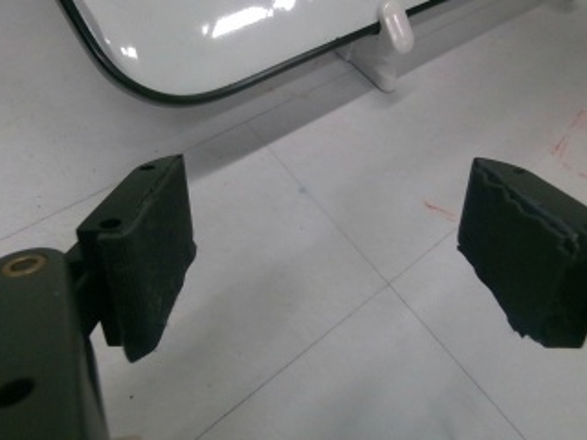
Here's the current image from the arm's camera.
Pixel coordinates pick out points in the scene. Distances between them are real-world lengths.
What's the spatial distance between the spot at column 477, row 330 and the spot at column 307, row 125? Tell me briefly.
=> About 108 millimeters.
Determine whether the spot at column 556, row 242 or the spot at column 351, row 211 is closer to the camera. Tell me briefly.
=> Closer: the spot at column 556, row 242
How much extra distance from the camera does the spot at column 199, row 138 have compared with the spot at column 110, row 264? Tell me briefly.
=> 95 millimeters, approximately.
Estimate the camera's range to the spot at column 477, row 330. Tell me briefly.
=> The spot at column 477, row 330 sits about 139 millimeters away.
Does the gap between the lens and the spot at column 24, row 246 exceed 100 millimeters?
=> Yes.
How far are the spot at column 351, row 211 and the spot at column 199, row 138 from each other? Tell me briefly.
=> The distance is about 71 millimeters.
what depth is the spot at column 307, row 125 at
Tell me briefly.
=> 178 millimeters, roughly.
